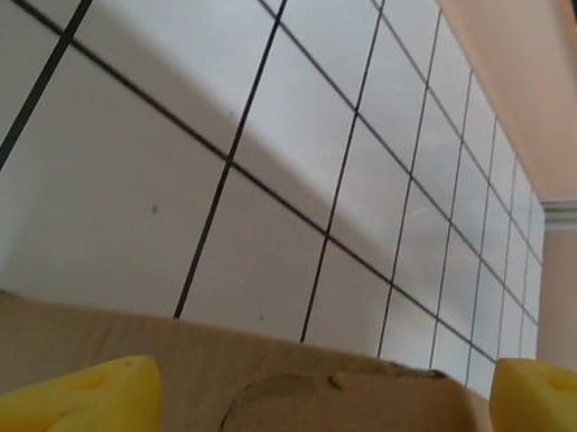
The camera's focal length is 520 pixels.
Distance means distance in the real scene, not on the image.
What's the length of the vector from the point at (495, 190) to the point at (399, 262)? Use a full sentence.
As the crow flies, the point at (495, 190) to the point at (399, 262) is 11.2in.
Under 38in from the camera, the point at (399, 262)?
yes
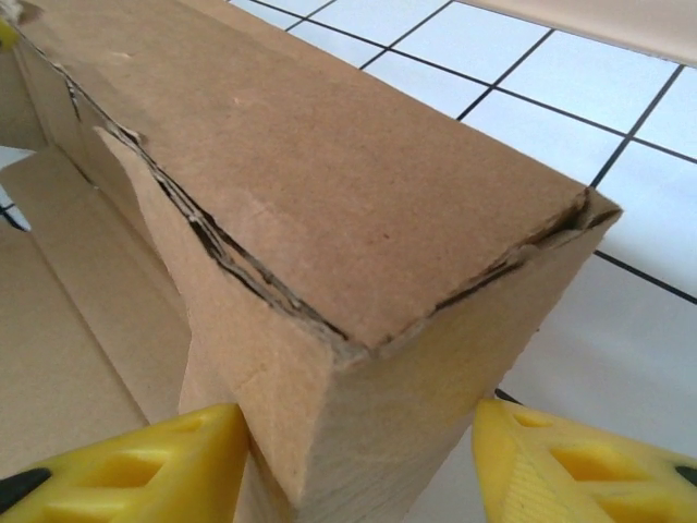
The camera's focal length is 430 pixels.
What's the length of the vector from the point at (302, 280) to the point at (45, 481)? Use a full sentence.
As the crow flies, the point at (302, 280) to the point at (45, 481) is 1.9in.
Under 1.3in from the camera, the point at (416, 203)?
no
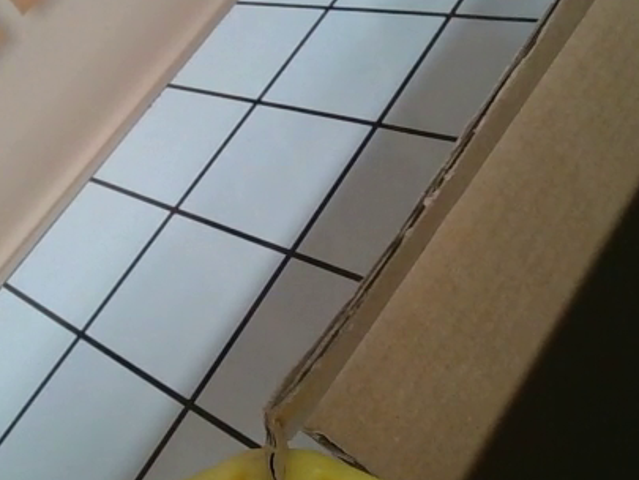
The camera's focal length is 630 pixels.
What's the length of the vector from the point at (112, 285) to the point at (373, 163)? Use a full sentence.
As the crow flies, the point at (112, 285) to the point at (373, 163) is 7.1in.
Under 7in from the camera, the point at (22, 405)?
no
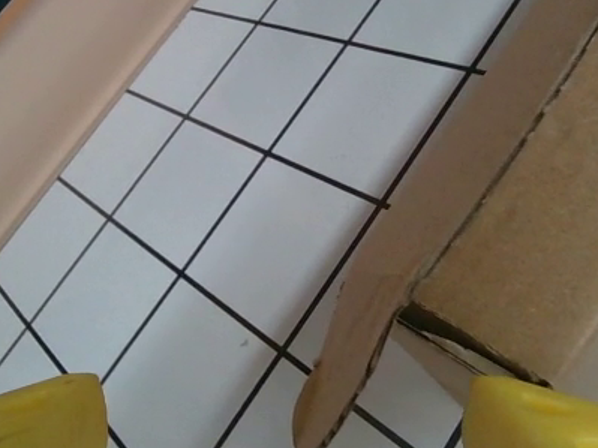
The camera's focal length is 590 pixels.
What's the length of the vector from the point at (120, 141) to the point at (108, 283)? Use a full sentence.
As the crow flies, the point at (120, 141) to the point at (108, 283) is 5.4in.
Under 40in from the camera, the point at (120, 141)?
yes
